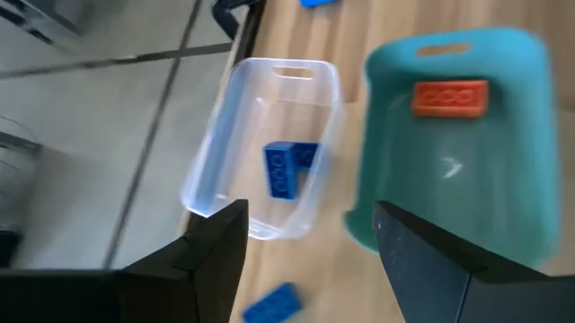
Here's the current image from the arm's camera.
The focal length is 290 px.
**For the shortest reach from an image edge to the orange-red block at (449, 97), should the arm enter from the left or right edge?**
right

**To bring the blue block at (273, 301) horizontally closer to the orange-red block at (449, 97), is moving it leftward in the image the wrong way?**
yes

